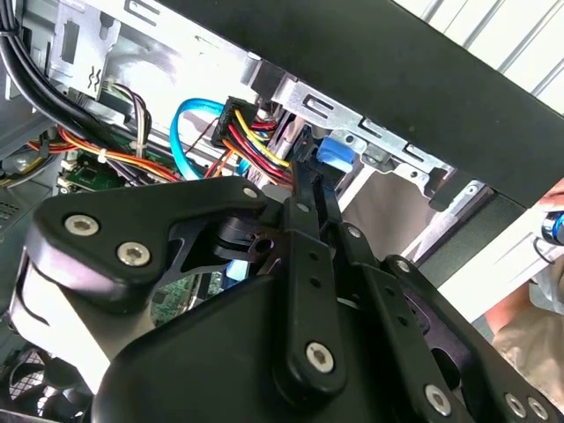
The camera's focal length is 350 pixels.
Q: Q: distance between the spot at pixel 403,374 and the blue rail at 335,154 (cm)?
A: 10.0 cm
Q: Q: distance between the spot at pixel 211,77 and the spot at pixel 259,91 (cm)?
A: 17.9 cm
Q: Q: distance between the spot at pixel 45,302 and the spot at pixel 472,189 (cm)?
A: 15.9 cm
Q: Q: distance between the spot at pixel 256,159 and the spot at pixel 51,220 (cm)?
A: 10.6 cm
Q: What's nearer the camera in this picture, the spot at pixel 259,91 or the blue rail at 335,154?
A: the spot at pixel 259,91
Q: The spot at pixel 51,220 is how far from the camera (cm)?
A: 6.9 cm
